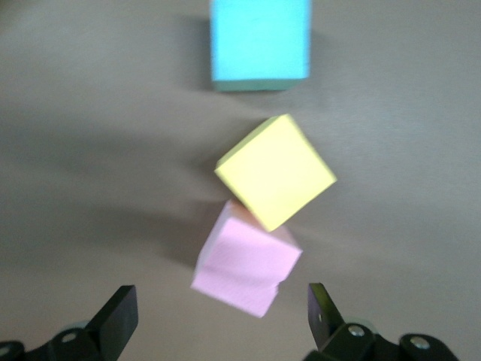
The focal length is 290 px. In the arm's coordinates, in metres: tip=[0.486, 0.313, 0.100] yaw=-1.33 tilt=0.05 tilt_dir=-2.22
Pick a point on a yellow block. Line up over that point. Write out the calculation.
Yellow block: pixel (274, 171)
Spot straight below the gripper: (224, 254)
Error right in the picture ≈ 0.035 m
Error up in the picture ≈ 0.060 m
Picture right, in the arm's axes = (cos(yaw), sin(yaw)) = (cos(-1.33), sin(-1.33)) = (0.238, -0.971)
Picture up, in the arm's axes = (-sin(yaw), cos(yaw)) = (0.971, 0.238)
Move = error right × picture right + error up × picture up = 0.035 × (0.238, -0.971) + 0.060 × (0.971, 0.238) = (0.067, -0.020) m
Goal = tip + move = (0.486, 0.313) + (0.067, -0.020) = (0.553, 0.293) m
Length of the move = √(0.067² + (-0.020)²) = 0.070 m
Lined up before the move (within 0.02 m)? 0.070 ≥ 0.02, so no
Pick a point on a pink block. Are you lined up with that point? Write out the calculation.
Pink block: pixel (244, 261)
Spot straight below the gripper: (224, 254)
Error right in the picture ≈ 0.015 m
Error up in the picture ≈ -0.006 m
Picture right, in the arm's axes = (cos(yaw), sin(yaw)) = (cos(-1.33), sin(-1.33)) = (0.238, -0.971)
Picture up, in the arm's axes = (-sin(yaw), cos(yaw)) = (0.971, 0.238)
Move = error right × picture right + error up × picture up = 0.015 × (0.238, -0.971) + (-0.006) × (0.971, 0.238) = (-0.002, -0.016) m
Goal = tip + move = (0.486, 0.313) + (-0.002, -0.016) = (0.484, 0.297) m
Length of the move = √((-0.002)² + (-0.016)²) = 0.016 m
Lined up (within 0.02 m)? 0.016 < 0.02, so yes
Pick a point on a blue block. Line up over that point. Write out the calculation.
Blue block: pixel (259, 37)
Spot straight below the gripper: (224, 254)
Error right in the picture ≈ 0.025 m
Error up in the picture ≈ 0.147 m
Picture right, in the arm's axes = (cos(yaw), sin(yaw)) = (cos(-1.33), sin(-1.33)) = (0.238, -0.971)
Picture up, in the arm's axes = (-sin(yaw), cos(yaw)) = (0.971, 0.238)
Move = error right × picture right + error up × picture up = 0.025 × (0.238, -0.971) + 0.147 × (0.971, 0.238) = (0.149, 0.011) m
Goal = tip + move = (0.486, 0.313) + (0.149, 0.011) = (0.635, 0.324) m
Length of the move = √(0.149² + 0.011²) = 0.149 m
Lined up before the move (within 0.02 m)? 0.149 ≥ 0.02, so no
